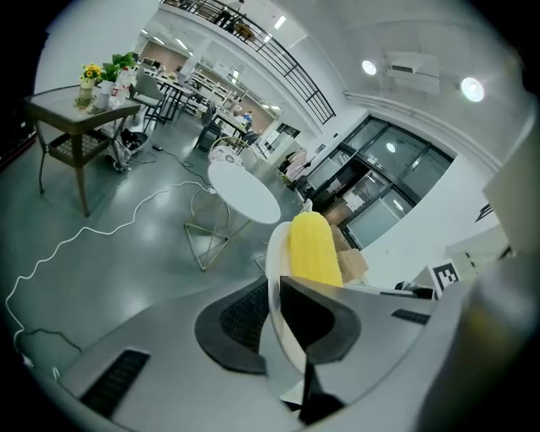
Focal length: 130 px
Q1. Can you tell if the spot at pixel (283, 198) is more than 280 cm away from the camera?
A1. Yes

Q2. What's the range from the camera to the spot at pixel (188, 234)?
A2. Depth: 93.4 cm.

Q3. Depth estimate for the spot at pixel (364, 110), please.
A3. The camera is 351.8 cm from the spot at pixel (364, 110).

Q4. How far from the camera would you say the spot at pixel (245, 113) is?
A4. Depth: 469.0 cm.

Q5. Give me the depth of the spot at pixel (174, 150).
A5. 146.3 cm or so.

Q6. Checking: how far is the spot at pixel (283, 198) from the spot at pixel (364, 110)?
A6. I get 489.9 cm.

